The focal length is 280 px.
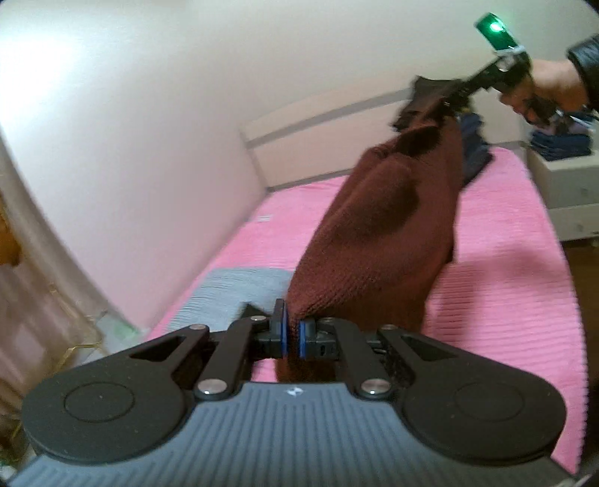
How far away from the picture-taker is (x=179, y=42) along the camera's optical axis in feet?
3.937

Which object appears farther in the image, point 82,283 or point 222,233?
point 222,233

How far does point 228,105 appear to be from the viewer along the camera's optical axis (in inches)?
58.69

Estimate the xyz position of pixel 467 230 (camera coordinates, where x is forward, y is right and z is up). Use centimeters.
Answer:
(73.1, 50.6, 2.7)

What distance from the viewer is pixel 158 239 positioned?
1.121 m

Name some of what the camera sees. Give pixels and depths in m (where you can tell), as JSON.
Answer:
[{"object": "grey folded garment", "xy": [232, 292], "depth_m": 0.768}, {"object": "maroon knit sweater", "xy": [378, 239]}, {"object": "pink bedspread", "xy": [505, 269], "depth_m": 0.555}, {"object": "white nightstand", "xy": [562, 179]}]

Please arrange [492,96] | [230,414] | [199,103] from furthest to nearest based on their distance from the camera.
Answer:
[199,103] → [492,96] → [230,414]

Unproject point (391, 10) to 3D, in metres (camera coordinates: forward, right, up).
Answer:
(0.921, 0.429, 1.066)

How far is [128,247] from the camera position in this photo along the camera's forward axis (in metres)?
1.004

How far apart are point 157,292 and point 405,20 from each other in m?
1.671

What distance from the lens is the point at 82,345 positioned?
979mm

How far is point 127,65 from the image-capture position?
966 mm

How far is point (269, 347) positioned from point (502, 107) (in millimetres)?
1422

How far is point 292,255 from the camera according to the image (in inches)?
40.88

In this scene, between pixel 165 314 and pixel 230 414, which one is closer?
pixel 230 414

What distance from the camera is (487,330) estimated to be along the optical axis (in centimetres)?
47.1

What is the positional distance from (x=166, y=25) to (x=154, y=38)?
0.508 feet

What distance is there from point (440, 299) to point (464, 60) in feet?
3.548
